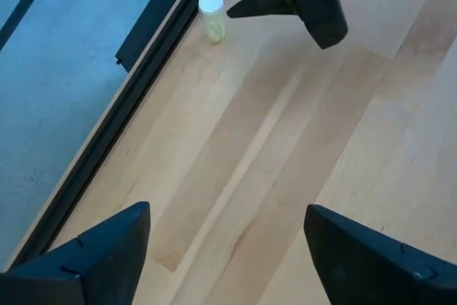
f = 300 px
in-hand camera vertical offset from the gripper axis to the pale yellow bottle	7.9 centimetres up
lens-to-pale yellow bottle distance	37.8 centimetres
